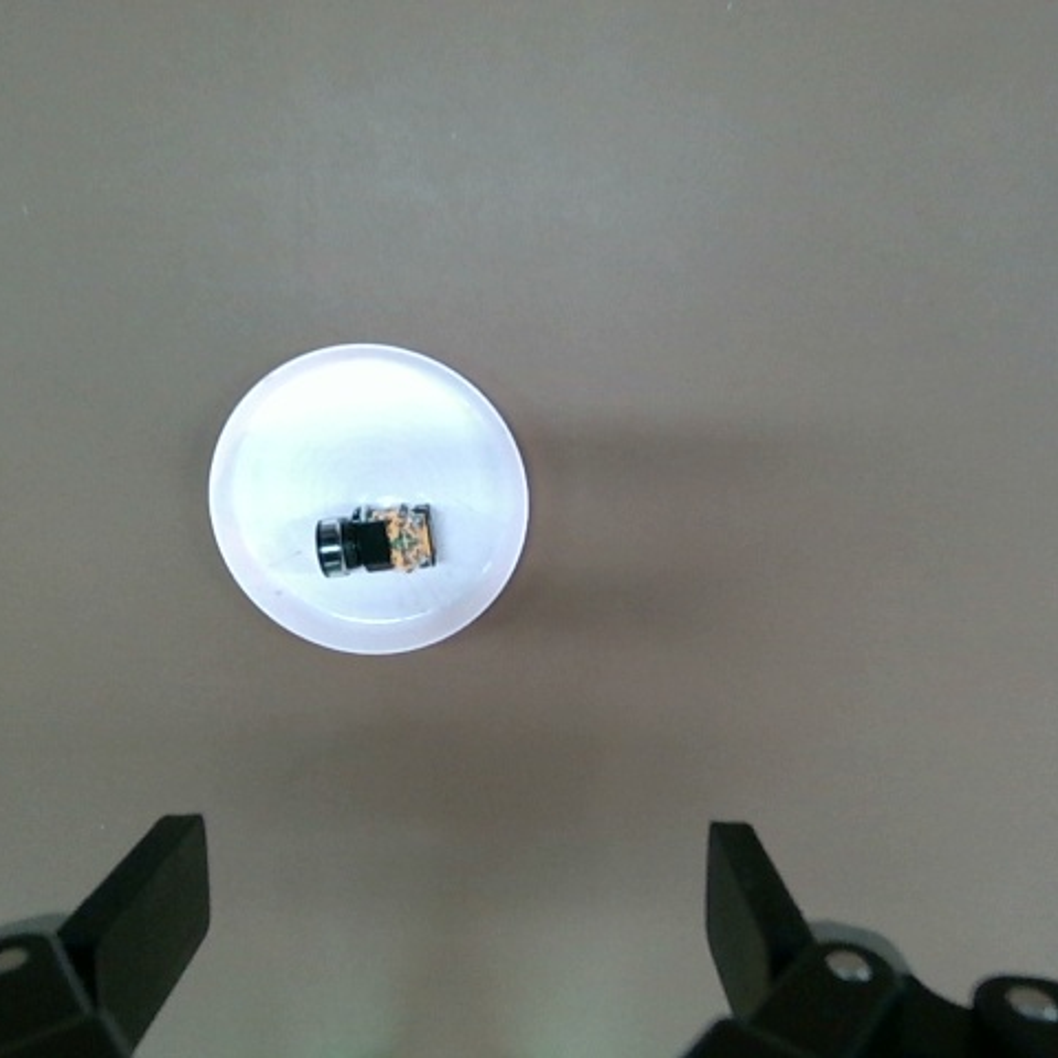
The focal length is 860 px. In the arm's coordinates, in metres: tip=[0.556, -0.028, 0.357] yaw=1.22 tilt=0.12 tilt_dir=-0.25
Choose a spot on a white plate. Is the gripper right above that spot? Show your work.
White plate: pixel (347, 428)
Spot straight below the gripper: (489, 493)
Offset right in the image ≈ -0.083 m
Offset up in the image ≈ 0.040 m
Image right, in the arm's axes = (cos(yaw), sin(yaw)) = (cos(1.22), sin(1.22)) = (0.344, 0.939)
Image up, in the arm's axes = (-sin(yaw), cos(yaw)) = (-0.939, 0.344)
Move = offset right · image right + offset up · image up = -0.083 · (0.344, 0.939) + 0.040 · (-0.939, 0.344) = (-0.066, -0.064) m
Goal = tip + move = (0.556, -0.028) + (-0.066, -0.064) = (0.490, -0.092) m
Length of the move = √((-0.066)² + (-0.064)²) = 0.092 m
Lined up (within 0.02 m)? 0.092 ≥ 0.02, so no
